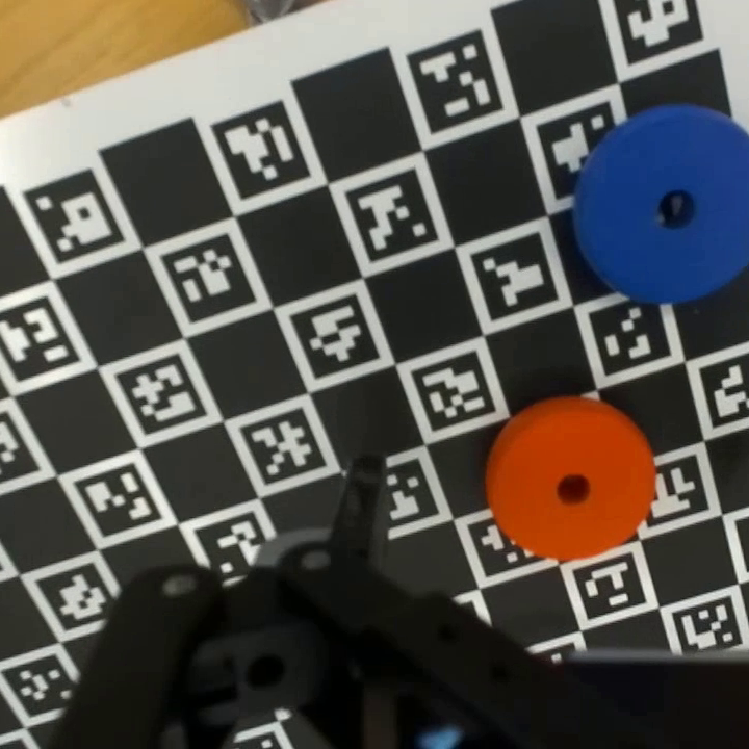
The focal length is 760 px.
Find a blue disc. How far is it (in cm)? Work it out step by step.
Location: (671, 209)
Endpoints: (672, 106), (672, 303)
Size in pixels = 303 - 106 = 197 px
Real size: about 3.7 cm
Depth = focal length * real size / size in pixels = 760 * 3.7 / 197 = 14.3 cm
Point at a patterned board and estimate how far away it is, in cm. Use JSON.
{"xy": [218, 279], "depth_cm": 15.7}
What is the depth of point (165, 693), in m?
0.087
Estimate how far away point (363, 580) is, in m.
0.110
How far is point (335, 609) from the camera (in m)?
0.103
